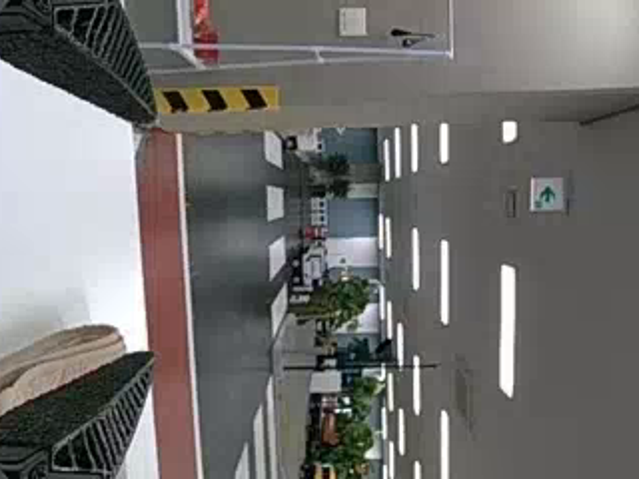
From the camera, the point at x=254, y=266 is more distant than the point at x=72, y=270 by 5.27 m.
The point at x=564, y=284 and the point at x=254, y=266 are 3.70 m apart.
In the comparison between the point at x=260, y=270 and the point at x=398, y=26, the closer to the camera is the point at x=398, y=26.
The camera sees the point at x=280, y=344 at a depth of 7.18 m.
Of the point at x=564, y=284 and the point at x=538, y=22, the camera is closer to the point at x=538, y=22.
